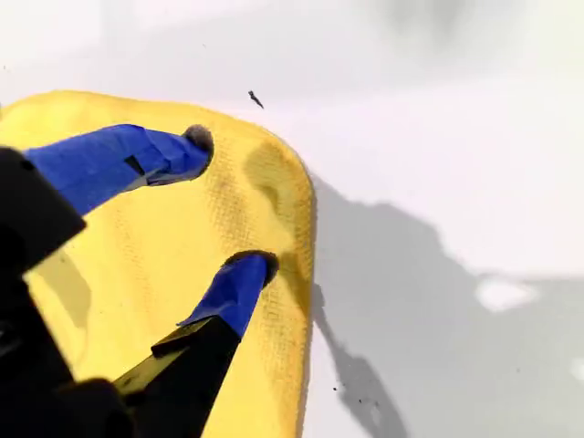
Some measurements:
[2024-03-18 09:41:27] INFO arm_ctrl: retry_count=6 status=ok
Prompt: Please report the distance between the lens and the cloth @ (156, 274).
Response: 0.196 m

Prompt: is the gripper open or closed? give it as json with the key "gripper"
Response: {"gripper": "open"}

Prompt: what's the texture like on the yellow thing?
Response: it has a fine, slightly ribbed woven look.

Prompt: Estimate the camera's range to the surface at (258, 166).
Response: 0.148 m

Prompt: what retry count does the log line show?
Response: 6

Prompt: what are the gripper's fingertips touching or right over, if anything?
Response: a yellow cloth

